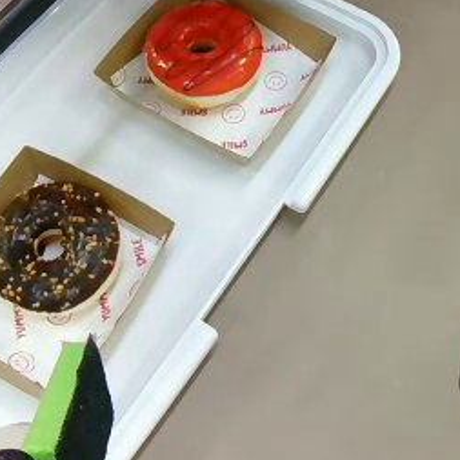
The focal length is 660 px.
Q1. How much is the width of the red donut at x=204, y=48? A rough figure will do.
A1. 9 centimetres wide.

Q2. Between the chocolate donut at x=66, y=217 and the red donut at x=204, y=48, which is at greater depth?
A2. The red donut.

